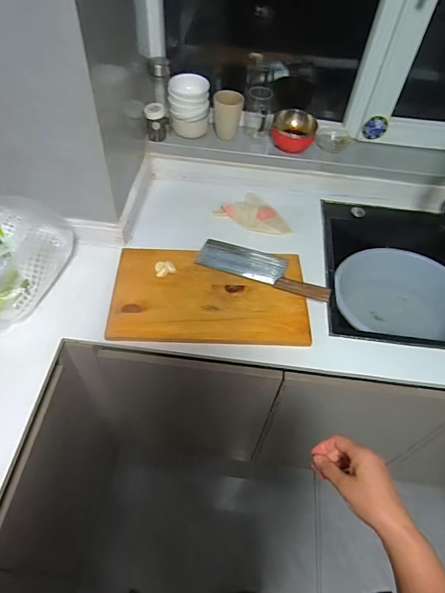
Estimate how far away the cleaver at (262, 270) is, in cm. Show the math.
Opposite edges: (199, 250), (330, 291)
Physical span ≈ 31.5 cm
Apparent span = √((330 - 199)² + (291 - 250)²) = 137 px
Focal length ≈ 400 px
Depth = focal length × physical span / apparent span = 400 × 31.5 / 137 = 92.0 cm
